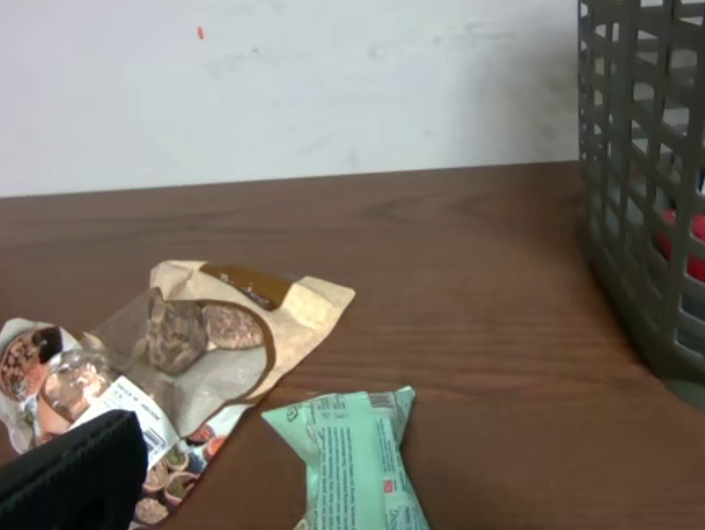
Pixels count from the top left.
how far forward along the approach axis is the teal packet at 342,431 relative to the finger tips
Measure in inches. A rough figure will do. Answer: 5 inches or so.
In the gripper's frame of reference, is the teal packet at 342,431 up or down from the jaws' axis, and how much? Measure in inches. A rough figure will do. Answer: The gripper should go 4 inches down.
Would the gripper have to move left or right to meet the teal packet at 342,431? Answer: Left.
